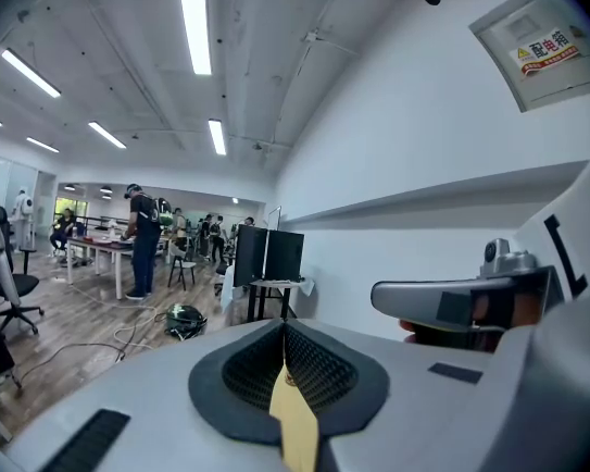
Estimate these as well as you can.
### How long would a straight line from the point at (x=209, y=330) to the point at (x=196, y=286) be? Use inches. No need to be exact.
60 inches

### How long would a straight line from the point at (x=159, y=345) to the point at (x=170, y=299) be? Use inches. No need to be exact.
44 inches

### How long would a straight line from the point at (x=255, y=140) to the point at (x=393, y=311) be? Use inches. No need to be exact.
146 inches

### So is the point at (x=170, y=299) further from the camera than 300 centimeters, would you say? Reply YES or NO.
NO

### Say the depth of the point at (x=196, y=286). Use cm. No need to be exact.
It's roughly 280 centimeters from the lens.

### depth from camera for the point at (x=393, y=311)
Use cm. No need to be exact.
Approximately 11 centimeters.

